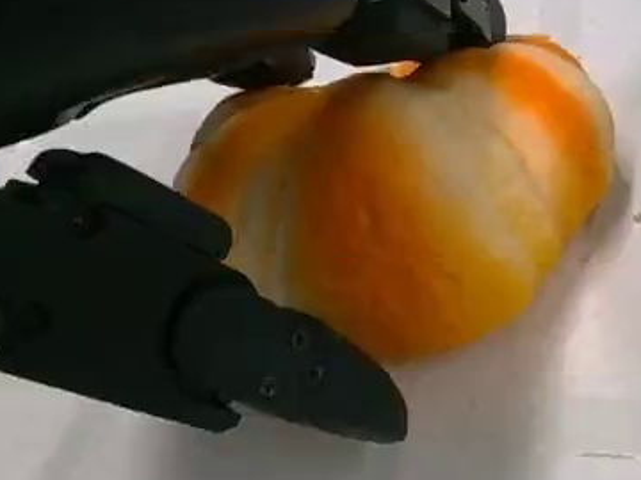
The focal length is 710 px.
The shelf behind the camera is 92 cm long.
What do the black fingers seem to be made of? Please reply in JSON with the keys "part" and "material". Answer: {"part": "black fingers", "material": "hard plastic"}
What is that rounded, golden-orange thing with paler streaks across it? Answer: It looks like a bread roll, shaped a bit like a croissant.
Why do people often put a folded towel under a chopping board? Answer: It helps keep the board from slipping while they cut.
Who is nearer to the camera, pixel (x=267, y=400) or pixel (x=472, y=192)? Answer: pixel (x=267, y=400)
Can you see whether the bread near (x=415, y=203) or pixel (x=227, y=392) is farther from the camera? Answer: the bread near (x=415, y=203)
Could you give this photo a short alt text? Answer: Black robotic fingers close around a golden bread roll on a pale surface.
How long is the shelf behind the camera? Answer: 92 cm
